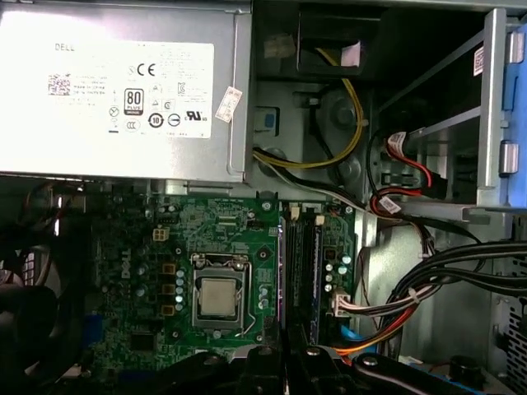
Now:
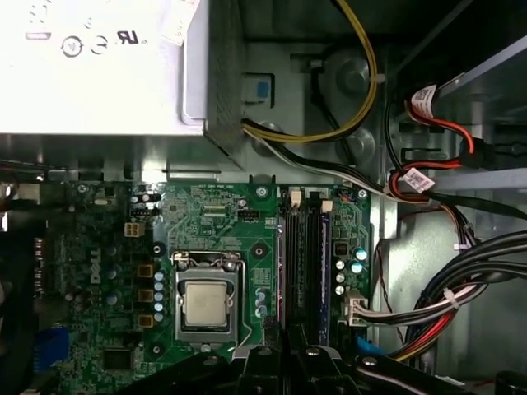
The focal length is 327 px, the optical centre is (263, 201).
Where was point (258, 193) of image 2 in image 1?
[264, 207]
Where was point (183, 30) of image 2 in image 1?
[230, 112]
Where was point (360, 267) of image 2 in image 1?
[345, 269]
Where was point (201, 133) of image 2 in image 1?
[241, 181]
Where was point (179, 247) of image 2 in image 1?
[196, 249]
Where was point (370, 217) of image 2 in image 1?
[355, 229]
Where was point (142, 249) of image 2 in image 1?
[166, 251]
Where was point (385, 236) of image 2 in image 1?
[366, 245]
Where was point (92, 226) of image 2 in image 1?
[124, 231]
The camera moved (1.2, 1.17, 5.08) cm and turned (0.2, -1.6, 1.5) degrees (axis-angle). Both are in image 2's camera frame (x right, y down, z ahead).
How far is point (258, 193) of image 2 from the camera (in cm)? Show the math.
Match in image 1: (264, 207)
Lens distortion: small
With the camera's turn undone = (264, 207) rotated by (-0.2, 1.6, -1.5) degrees = (273, 208)
Shift in x = 273 - 258 = 15 px
Pixels from centre = 273 - 263 = 10 px
Depth = (focal length * move right - pixels from centre * move ahead) / shift = (327 * 1.2 - 10 * 5.08) / 15 = (392.4 - 50.8) / 15 = 341.6 / 15 = 22.8 cm
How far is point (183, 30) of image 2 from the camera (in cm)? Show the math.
Match in image 1: (230, 112)
Lens distortion: small
With the camera's turn undone = (230, 112) rotated by (-0.2, 1.6, -1.5) degrees = (237, 114)
Shift in y = 114 - 30 = 84 px
Pixels from centre = 114 - 201 = -87 px
Depth = (focal length * move down - pixels from centre * move ahead) / shift = (327 * 1.17 - (-87) * 5.08) / 84 = (382.59 - (-441.96)) / 84 = 824.55 / 84 = 9.8 cm
